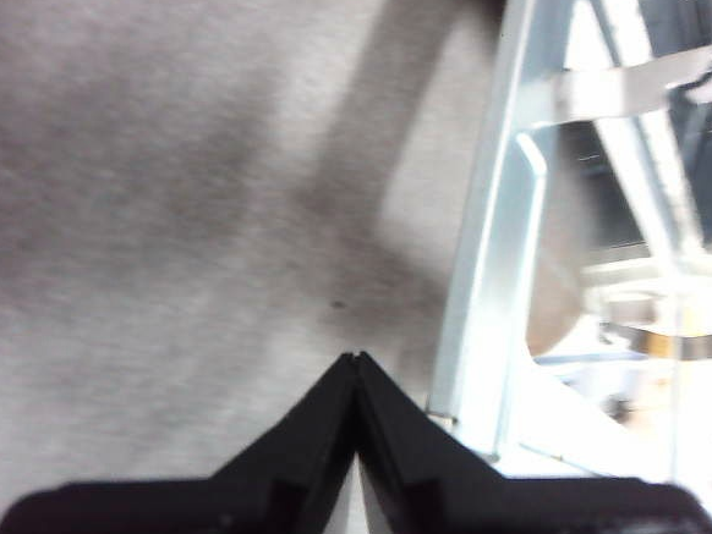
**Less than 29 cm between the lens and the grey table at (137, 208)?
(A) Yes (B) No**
A

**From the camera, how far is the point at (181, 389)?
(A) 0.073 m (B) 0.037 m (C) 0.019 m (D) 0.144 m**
D

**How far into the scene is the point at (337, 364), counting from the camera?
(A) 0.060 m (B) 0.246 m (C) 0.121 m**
C

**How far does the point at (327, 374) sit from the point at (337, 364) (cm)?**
0.5 cm

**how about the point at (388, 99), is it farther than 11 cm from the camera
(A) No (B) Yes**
B

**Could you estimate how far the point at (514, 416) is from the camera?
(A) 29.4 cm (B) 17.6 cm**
B

